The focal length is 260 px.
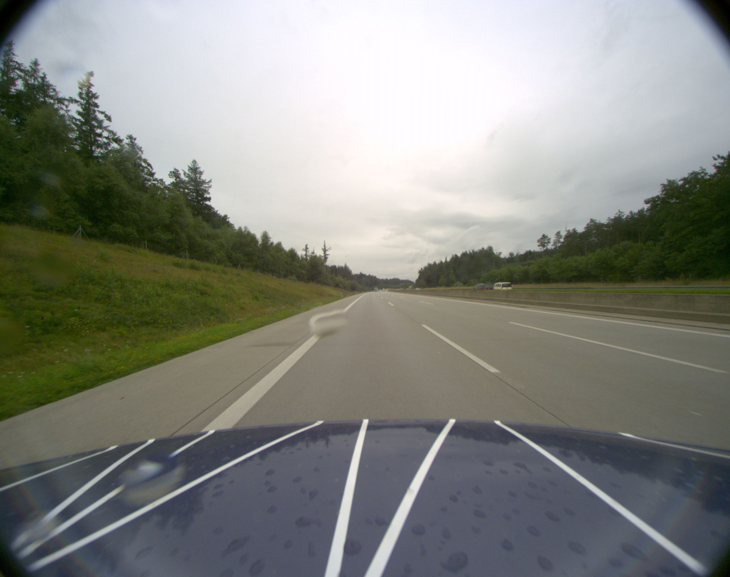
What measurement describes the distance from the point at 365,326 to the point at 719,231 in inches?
2076

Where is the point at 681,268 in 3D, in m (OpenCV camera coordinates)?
(55.74, -4.10, 45.31)

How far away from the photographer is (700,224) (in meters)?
40.9

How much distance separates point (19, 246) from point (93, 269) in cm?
437

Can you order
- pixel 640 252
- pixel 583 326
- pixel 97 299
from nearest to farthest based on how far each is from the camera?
1. pixel 583 326
2. pixel 97 299
3. pixel 640 252

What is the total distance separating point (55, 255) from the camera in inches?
573

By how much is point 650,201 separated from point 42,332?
2778 inches

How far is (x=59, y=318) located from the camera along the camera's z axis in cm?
909

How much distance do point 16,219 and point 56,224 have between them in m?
3.28

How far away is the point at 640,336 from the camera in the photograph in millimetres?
7519

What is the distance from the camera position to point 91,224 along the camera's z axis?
24084 mm

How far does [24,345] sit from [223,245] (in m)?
42.4

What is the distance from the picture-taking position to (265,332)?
35.0ft

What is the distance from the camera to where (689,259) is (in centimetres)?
3619

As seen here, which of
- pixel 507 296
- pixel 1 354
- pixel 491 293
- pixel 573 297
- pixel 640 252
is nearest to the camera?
pixel 1 354

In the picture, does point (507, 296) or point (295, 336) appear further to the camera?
point (507, 296)

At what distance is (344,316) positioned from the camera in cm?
1589

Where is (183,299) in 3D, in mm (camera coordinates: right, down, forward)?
(-10735, 455, 15068)

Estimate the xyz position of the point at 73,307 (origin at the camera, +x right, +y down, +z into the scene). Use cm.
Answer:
(-1047, 59, 915)

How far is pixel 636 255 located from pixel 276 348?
255ft

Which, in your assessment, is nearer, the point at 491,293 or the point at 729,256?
the point at 491,293

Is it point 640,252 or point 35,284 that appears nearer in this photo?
point 35,284

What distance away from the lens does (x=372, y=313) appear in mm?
16587
